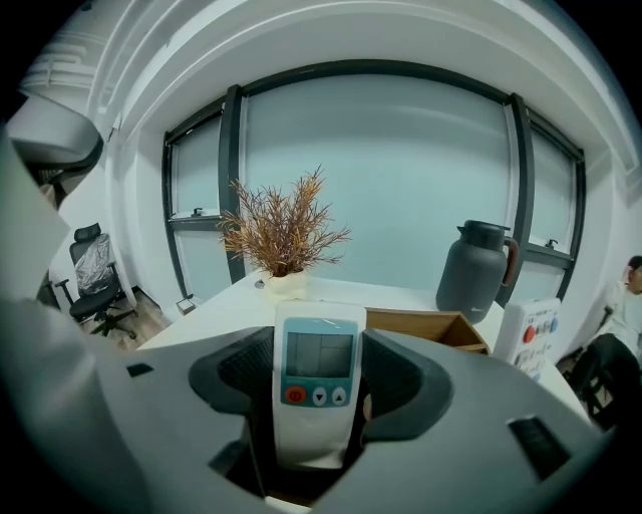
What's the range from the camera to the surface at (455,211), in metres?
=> 0.581 m
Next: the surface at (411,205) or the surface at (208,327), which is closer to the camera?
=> The surface at (208,327)
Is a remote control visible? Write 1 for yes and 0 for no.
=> 1
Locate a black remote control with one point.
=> Black remote control not visible
